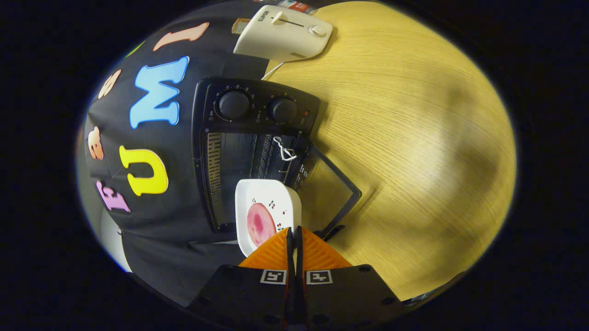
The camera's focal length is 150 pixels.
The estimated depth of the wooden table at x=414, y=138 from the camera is 5 inches.
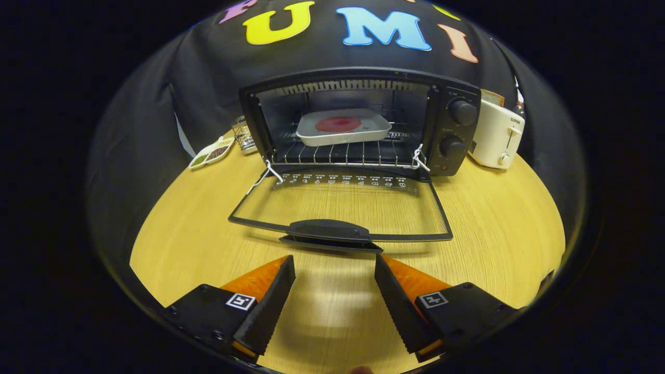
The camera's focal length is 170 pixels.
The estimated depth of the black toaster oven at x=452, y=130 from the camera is 7 inches.
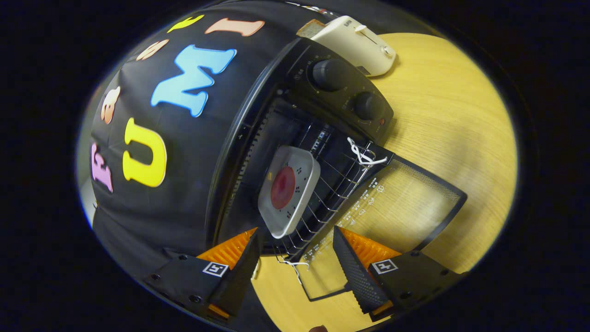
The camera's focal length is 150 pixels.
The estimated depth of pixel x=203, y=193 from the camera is 22 inches.
